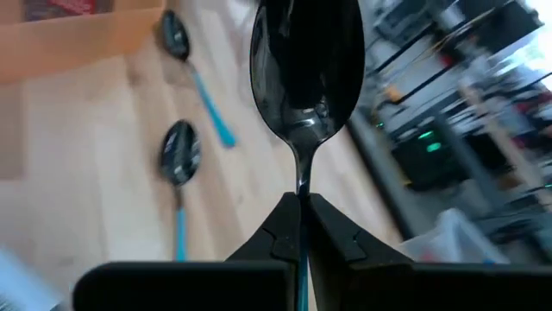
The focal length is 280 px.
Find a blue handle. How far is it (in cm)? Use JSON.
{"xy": [225, 133], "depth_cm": 35.9}
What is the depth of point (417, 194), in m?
2.850
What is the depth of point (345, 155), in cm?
53.0
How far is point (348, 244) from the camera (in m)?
0.066
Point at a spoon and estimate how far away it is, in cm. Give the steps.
Pixel: (307, 39)
Endpoints: (255, 103), (355, 103)
Apparent span = 355 - 255 = 100 px
Actual span ≈ 3.7 cm
Depth = focal length · actual span / apparent span = 280 · 3.7 / 100 = 10.4 cm
